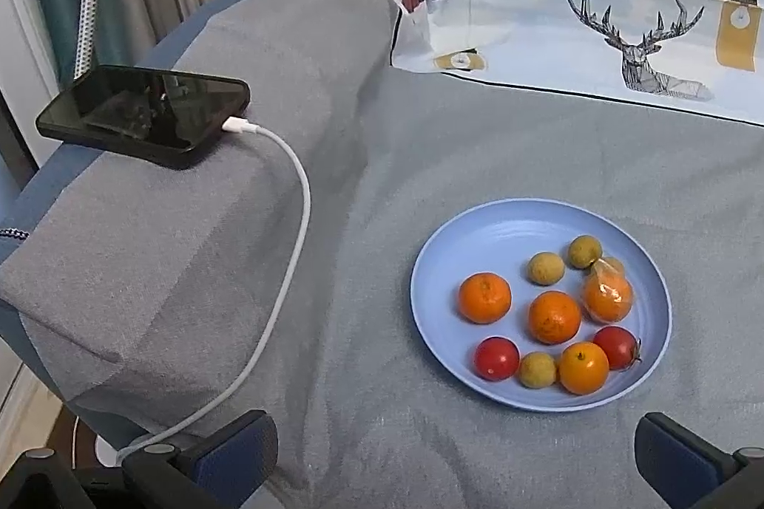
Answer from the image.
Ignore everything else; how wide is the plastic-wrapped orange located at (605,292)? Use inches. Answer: Somewhere near 1.6 inches.
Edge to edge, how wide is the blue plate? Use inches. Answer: It measures about 7.5 inches.
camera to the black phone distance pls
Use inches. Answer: It's 11.2 inches away.
